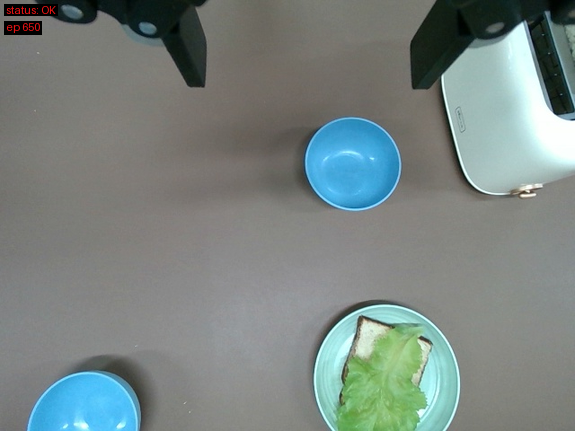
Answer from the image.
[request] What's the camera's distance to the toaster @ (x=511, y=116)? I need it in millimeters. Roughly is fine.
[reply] 405
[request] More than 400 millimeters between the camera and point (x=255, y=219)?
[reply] Yes
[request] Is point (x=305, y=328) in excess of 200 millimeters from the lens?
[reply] Yes
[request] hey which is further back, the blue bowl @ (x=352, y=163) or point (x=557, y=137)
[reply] blue bowl @ (x=352, y=163)
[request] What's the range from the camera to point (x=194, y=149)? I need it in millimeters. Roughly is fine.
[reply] 537
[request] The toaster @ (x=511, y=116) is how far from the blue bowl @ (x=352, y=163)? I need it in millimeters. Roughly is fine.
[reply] 207
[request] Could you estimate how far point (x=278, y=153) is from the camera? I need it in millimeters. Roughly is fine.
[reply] 539
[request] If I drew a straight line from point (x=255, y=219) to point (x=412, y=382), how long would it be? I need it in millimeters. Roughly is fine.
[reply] 314
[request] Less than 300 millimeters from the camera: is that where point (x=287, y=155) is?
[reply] No
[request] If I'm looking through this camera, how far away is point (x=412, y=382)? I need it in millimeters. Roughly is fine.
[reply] 467
